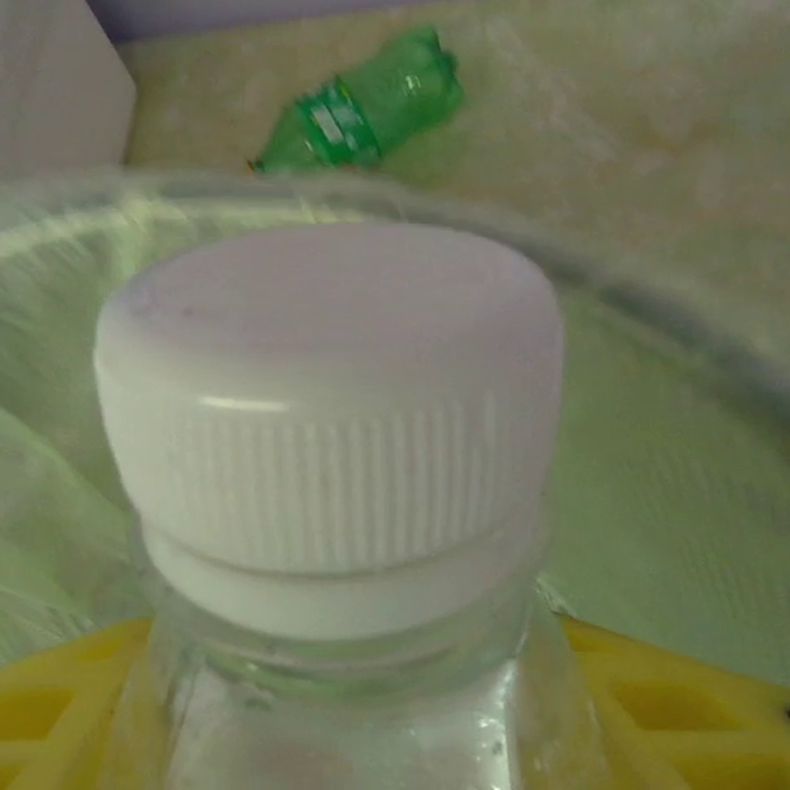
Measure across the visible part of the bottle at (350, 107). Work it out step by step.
Actual span ≈ 5.6 cm
Endpoints: (332, 79), (381, 157)
Apparent span = √((381 − 332)² + (157 − 79)²) = 92 px
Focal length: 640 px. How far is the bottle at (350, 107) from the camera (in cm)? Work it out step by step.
Distance = focal length × actual span ÷ apparent span = 640 × 5.6 ÷ 92 = 39.0 cm
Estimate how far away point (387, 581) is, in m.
0.063
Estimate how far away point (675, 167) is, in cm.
38.2
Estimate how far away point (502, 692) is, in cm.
7.7
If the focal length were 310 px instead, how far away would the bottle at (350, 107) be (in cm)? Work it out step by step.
Distance = focal length × actual span ÷ apparent span = 310 × 5.6 ÷ 92 = 18.9 cm
